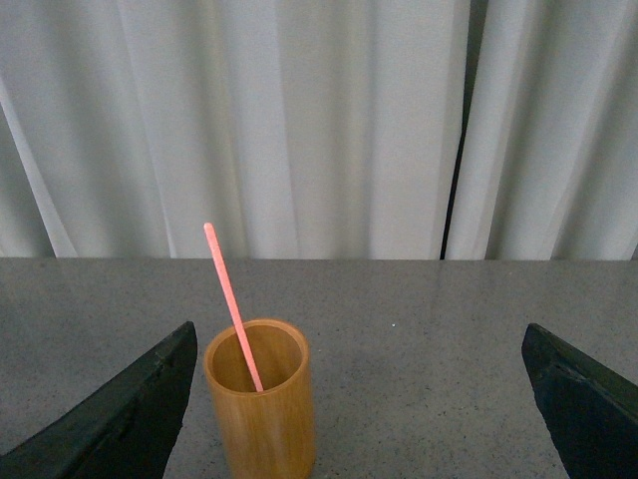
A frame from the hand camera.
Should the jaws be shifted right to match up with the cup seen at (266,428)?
nope
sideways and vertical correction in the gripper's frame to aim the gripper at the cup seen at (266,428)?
It's 4.4 centimetres left and 17.4 centimetres down in the gripper's frame.
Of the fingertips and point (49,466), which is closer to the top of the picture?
The fingertips are nearer the top of the picture than point (49,466).
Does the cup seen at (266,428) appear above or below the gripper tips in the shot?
The cup seen at (266,428) appears below the gripper tips in the shot.
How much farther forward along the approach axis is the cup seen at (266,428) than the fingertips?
Estimated 9.5 centimetres.
